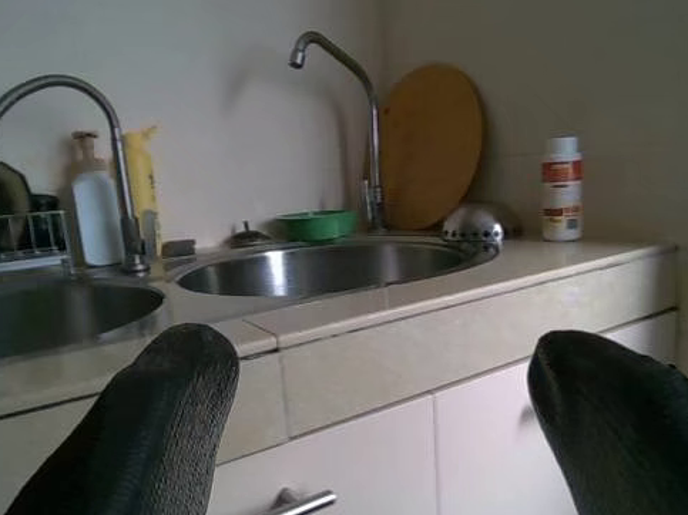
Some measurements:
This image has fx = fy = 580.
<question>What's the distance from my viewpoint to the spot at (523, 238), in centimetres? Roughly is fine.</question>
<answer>about 79 centimetres</answer>
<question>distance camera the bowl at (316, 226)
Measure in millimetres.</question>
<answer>about 941 millimetres</answer>
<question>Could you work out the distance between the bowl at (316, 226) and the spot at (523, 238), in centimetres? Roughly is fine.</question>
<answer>about 33 centimetres</answer>
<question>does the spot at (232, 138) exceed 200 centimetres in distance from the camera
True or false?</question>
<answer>false</answer>
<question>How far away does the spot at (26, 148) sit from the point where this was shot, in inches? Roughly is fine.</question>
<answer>about 32 inches</answer>
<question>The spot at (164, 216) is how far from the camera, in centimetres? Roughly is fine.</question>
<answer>about 92 centimetres</answer>
